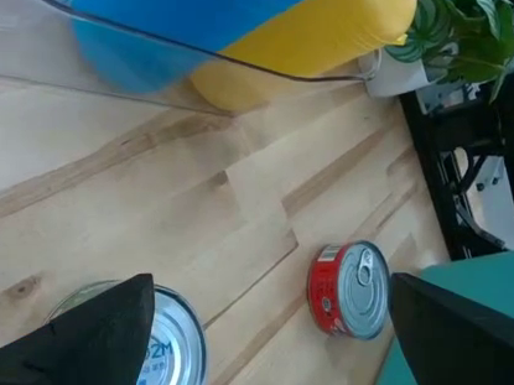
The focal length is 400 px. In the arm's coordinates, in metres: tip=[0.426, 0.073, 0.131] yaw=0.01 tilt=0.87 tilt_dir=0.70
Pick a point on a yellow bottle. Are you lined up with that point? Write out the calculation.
Yellow bottle: pixel (341, 24)
Where the gripper would land if lowered straight down: (78, 286)
Gap right in the picture ≈ 0.076 m
Gap up in the picture ≈ 0.128 m
Picture right, in the arm's axes = (cos(yaw), sin(yaw)) = (cos(0.01), sin(0.01)) = (1.000, 0.010)
Picture up, in the arm's axes = (-sin(yaw), cos(yaw)) = (-0.010, 1.000)
Move = gap right × picture right + gap up × picture up = 0.076 × (1.000, 0.010) + 0.128 × (-0.010, 1.000) = (0.075, 0.129) m
New position = tip + move = (0.426, 0.073) + (0.075, 0.129) = (0.501, 0.202) m
Length of the move = √(0.075² + 0.129²) = 0.149 m
Lined up (within 0.02 m)? 0.149 ≥ 0.02, so no
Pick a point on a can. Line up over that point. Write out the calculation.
Can: pixel (349, 271)
Where the gripper would land if lowered straight down: (78, 286)
Gap right in the picture ≈ 0.217 m
Gap up in the picture ≈ 0.012 m
Picture right, in the arm's axes = (cos(yaw), sin(yaw)) = (cos(0.01), sin(0.01)) = (1.000, 0.010)
Picture up, in the arm's axes = (-sin(yaw), cos(yaw)) = (-0.010, 1.000)
Move = gap right × picture right + gap up × picture up = 0.217 × (1.000, 0.010) + 0.012 × (-0.010, 1.000) = (0.217, 0.014) m
New position = tip + move = (0.426, 0.073) + (0.217, 0.014) = (0.643, 0.087) m
Length of the move = √(0.217² + 0.014²) = 0.217 m
Lined up before moving (within 0.02 m)? 0.217 ≥ 0.02, so no
